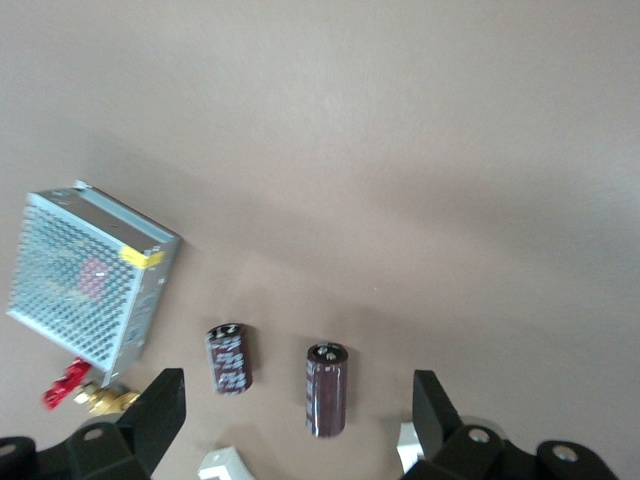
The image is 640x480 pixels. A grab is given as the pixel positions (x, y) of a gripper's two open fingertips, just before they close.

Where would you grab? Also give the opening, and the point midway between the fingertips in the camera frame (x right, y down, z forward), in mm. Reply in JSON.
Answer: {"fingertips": [[297, 379], [362, 389]], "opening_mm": 50, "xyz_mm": [5, 106, 292]}

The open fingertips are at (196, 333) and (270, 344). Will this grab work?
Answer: Yes

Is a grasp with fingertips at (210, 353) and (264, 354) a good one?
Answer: Yes

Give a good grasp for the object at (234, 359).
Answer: [[200, 359], [278, 367]]

